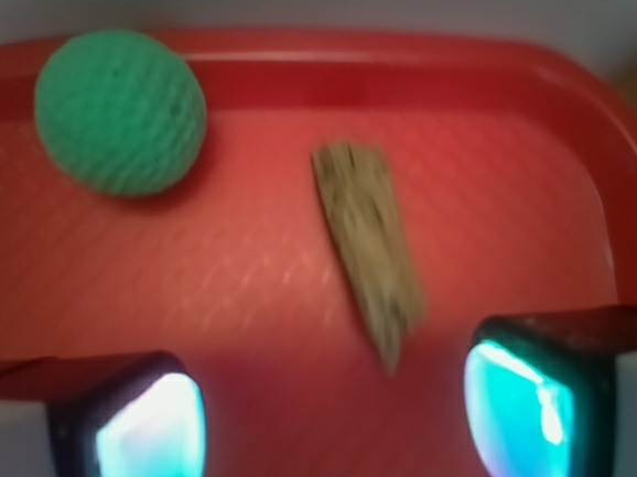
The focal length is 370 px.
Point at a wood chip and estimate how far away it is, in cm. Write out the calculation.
Pixel: (356, 190)
Edges: (343, 142), (401, 349)
Apparent size = √((401 - 343)² + (349 - 142)²) = 215 px
Actual size ≈ 6.9 cm
Depth = focal length × actual size / apparent size = 370 × 6.9 / 215 = 11.9 cm
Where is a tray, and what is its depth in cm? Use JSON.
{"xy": [537, 201], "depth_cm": 12.9}
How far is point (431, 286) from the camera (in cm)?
11.9
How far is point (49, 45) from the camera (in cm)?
11.1
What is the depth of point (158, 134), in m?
0.096
